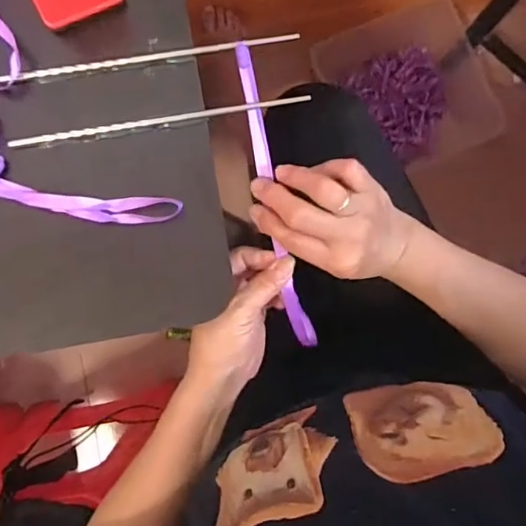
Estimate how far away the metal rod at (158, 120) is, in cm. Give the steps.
Endpoints: (7, 146), (312, 98)
Actual size ≈ 22.8 cm
Size in the image = √((312 − 7)² + (146 − 98)²) = 309 px
Focal length ≈ 530 px
Depth = focal length × actual size / size in the image = 530 × 22.8 / 309 = 39.1 cm
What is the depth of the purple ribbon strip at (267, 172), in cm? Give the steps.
Endpoints: (236, 46), (305, 347)
Actual size ≈ 24.6 cm
Size in the image = √((305 − 236)² + (347 − 46)²) = 309 px
Depth = focal length × actual size / size in the image = 530 × 24.6 / 309 = 42.2 cm
